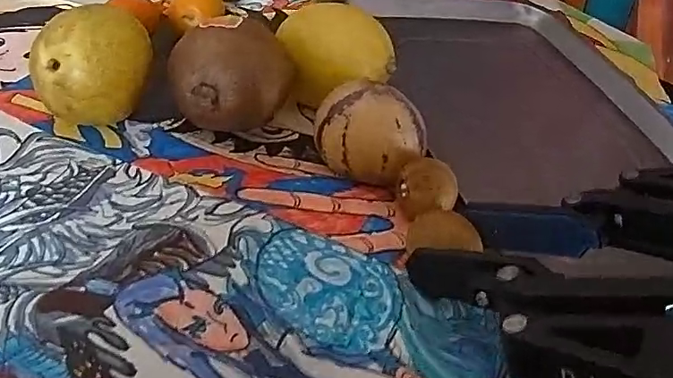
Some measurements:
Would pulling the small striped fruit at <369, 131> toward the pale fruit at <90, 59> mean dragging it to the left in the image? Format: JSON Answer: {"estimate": "yes"}
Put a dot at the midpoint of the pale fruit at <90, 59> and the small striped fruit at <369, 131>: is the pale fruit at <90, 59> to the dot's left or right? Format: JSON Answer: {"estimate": "left"}
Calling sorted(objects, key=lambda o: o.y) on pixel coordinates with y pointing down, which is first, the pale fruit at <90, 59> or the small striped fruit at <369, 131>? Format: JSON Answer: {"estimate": "the pale fruit"}
